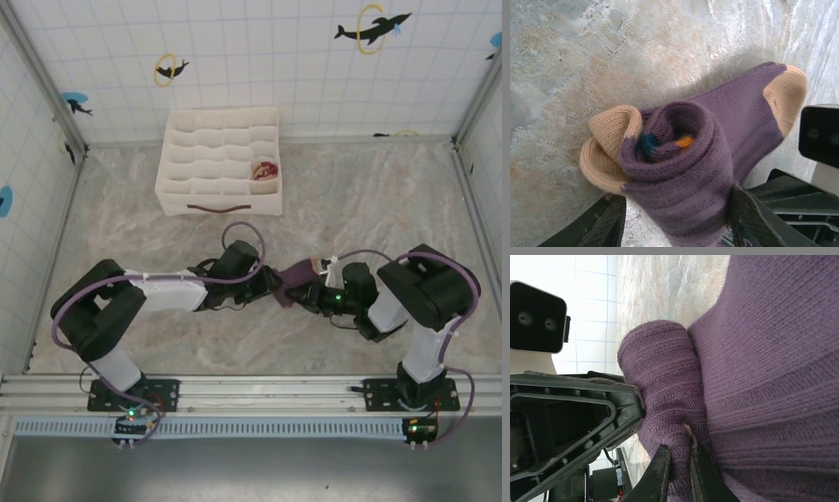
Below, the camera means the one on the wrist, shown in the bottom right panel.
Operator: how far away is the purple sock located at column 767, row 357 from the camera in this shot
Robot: It's roughly 0.069 m from the lens.
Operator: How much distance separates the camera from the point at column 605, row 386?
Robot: About 0.100 m from the camera.
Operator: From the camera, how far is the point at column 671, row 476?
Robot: Roughly 0.079 m.
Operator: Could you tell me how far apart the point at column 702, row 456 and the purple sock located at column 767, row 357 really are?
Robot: roughly 0.042 m
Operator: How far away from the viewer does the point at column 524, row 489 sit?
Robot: Estimated at 0.098 m.
